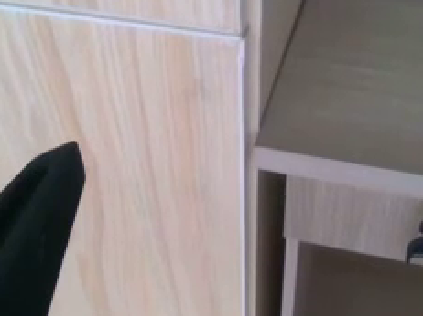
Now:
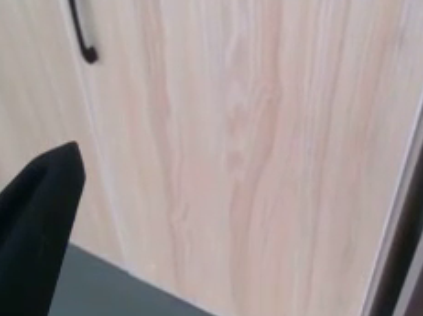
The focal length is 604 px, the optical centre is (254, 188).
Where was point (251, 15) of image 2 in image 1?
[36, 85]
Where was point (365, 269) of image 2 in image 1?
[236, 315]
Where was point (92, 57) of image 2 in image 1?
out of view
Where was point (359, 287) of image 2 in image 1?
out of view
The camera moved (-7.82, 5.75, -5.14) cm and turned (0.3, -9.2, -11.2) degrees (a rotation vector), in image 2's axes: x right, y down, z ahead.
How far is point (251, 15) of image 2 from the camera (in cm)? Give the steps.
In image 1: (36, 85)
Lens distortion: small
With the camera's turn undone = (36, 85) rotated by (-0.3, 9.2, 11.2) degrees = (162, 63)
Parallax in x = 162 - 251 = -89 px
Pixels from centre = 162 - 254 = -92 px
Depth = (focal length × move right - pixels from centre × move ahead) / parallax = (604 × (-7.82) - (-92) × (-5.14)) / (-89) = (-4723.28 - 472.88) / (-89) = -5196.16 / (-89) = 58.4 cm
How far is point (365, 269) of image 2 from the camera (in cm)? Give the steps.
In image 1: (236, 315)
Lens distortion: small
With the camera's turn undone = (236, 315) rotated by (-0.3, 9.2, 11.2) degrees = (308, 322)
Parallax in x = 308 - 365 = -57 px
Pixels from centre = 308 - 254 = 54 px
Depth = (focal length × move right - pixels from centre × move ahead) / parallax = (604 × (-7.82) - 54 × (-5.14)) / (-57) = (-4723.28 - (-277.56)) / (-57) = -4445.72 / (-57) = 78.0 cm
